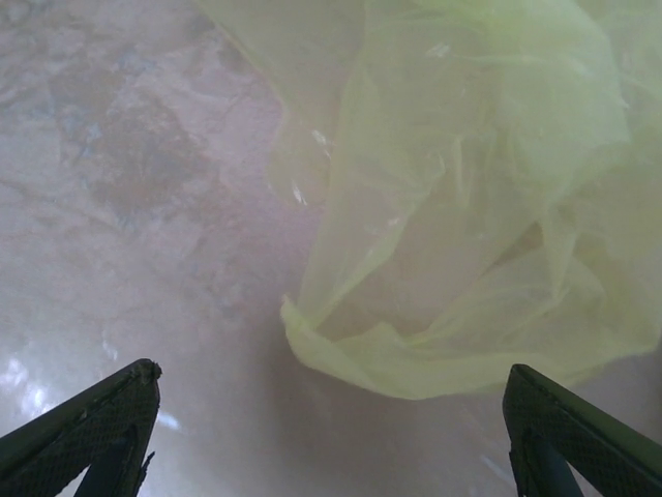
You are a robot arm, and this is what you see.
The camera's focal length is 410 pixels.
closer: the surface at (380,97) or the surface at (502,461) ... surface at (502,461)
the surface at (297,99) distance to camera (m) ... 0.162
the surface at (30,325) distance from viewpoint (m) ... 0.134
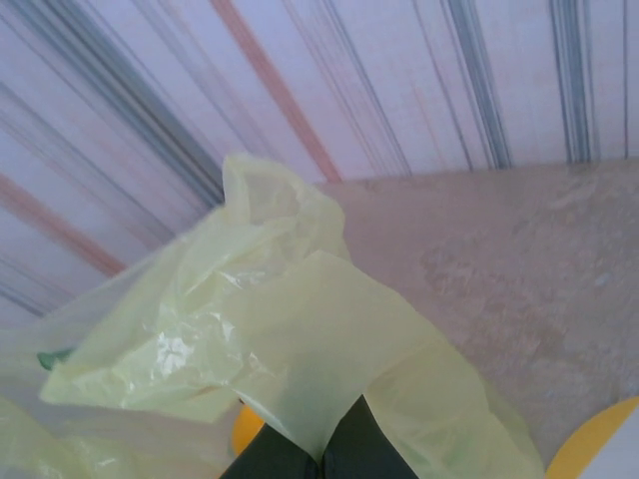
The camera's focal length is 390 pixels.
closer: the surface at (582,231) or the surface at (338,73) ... surface at (582,231)
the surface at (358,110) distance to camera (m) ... 0.524
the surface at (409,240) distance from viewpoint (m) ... 0.496
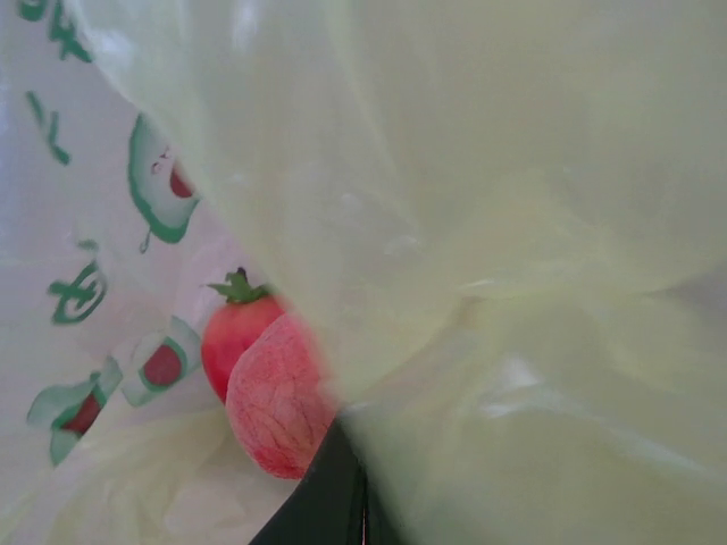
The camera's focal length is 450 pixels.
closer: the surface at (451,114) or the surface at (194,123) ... surface at (451,114)
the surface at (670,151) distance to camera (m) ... 0.319
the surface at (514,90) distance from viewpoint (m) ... 0.357
